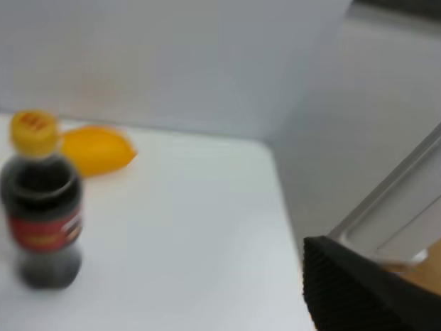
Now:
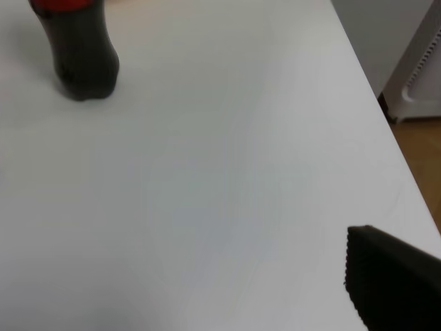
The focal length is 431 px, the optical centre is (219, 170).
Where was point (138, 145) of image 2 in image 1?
out of view
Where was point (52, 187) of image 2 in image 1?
out of view
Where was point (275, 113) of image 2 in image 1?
[217, 323]
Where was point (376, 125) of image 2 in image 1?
out of view
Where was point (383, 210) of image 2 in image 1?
out of view
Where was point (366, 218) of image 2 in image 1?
out of view
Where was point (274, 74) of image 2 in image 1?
[225, 275]
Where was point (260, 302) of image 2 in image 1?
out of view
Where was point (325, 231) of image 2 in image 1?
out of view
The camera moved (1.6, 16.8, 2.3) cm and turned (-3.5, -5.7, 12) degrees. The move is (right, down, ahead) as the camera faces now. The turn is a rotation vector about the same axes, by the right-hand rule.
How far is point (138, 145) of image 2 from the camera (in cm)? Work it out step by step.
Match in image 1: out of view, so can't triangulate
Depth ≈ 37.1 cm
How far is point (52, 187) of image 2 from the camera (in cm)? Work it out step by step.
Match in image 1: out of view, so can't triangulate
Depth ≈ 34.6 cm
